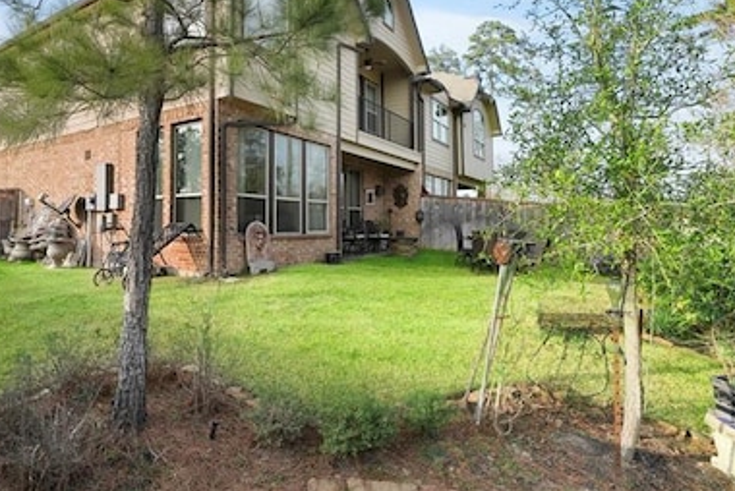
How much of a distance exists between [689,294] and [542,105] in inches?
51.3

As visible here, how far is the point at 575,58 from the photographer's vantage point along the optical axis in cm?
301

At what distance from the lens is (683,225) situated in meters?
2.74

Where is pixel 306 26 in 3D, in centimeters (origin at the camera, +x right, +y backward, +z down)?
(-35, -277, -126)

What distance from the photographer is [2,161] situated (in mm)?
12896

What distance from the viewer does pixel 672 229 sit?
2.72m

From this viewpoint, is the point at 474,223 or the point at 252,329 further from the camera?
the point at 474,223

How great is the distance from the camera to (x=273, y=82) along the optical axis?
3.19 meters

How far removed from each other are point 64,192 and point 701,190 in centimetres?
1218

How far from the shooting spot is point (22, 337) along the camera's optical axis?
203 inches

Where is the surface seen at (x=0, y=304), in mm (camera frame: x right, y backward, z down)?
(-4864, -6593, 753)

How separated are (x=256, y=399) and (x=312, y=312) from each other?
2.90 m

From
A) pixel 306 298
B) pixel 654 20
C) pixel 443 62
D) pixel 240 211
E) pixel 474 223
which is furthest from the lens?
pixel 443 62

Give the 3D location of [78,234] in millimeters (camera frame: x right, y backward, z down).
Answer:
(-6290, -10733, -274)

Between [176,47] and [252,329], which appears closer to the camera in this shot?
[176,47]

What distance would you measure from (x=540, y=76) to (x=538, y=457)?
232 centimetres

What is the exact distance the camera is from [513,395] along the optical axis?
4.00 meters

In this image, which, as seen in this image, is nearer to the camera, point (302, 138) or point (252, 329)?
point (252, 329)

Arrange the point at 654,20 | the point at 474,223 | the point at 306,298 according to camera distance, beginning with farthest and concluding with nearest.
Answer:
the point at 474,223, the point at 306,298, the point at 654,20

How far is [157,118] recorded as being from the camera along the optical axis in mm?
3233

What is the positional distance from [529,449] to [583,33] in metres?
2.54

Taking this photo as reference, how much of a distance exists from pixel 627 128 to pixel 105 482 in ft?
11.1

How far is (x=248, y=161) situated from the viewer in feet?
31.0
